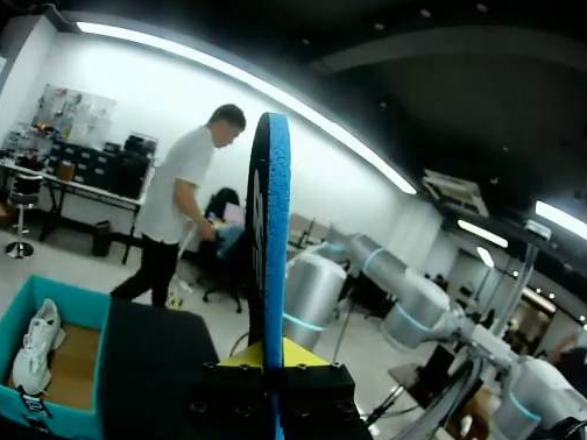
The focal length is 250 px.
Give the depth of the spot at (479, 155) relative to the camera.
Around 2.880m.
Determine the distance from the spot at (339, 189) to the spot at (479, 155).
Around 2.418m.
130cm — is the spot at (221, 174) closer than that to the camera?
No.
